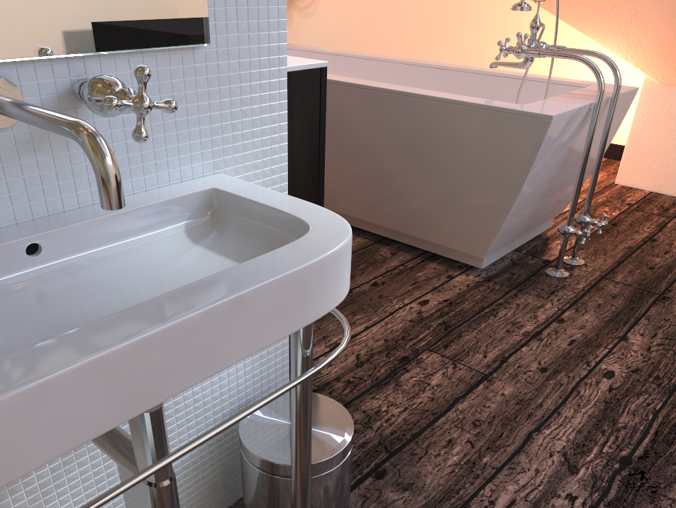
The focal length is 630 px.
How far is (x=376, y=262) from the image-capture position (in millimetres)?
2511

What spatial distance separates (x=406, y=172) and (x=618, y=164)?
2153 millimetres

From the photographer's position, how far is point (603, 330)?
207 cm

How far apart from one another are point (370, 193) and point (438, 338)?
80 centimetres

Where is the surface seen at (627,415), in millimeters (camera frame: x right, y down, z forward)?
(775, 433, 1676)

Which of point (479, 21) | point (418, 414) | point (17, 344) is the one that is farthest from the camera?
point (479, 21)

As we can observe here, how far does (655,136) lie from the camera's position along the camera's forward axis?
132 inches

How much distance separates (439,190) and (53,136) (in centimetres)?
173

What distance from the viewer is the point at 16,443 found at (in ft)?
1.61

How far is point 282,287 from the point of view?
2.20 ft

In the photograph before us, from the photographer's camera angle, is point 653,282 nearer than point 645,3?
Yes

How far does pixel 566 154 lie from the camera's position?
2267mm

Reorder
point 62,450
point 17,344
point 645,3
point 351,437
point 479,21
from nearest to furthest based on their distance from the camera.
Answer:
point 62,450, point 17,344, point 351,437, point 645,3, point 479,21

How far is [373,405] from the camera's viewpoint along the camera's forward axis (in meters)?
1.69

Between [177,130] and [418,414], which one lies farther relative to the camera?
[418,414]

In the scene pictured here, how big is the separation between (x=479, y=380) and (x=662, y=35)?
2.18 m

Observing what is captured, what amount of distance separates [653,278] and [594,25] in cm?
145

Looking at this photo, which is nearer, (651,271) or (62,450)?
(62,450)

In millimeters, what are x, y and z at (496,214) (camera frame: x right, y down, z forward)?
(559, -137, 2222)

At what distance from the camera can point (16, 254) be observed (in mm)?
732

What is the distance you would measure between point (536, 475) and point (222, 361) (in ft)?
3.60

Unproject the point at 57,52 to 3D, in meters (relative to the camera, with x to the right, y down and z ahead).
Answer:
(-0.33, -0.23, 0.73)

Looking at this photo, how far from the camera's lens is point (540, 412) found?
1.68 m
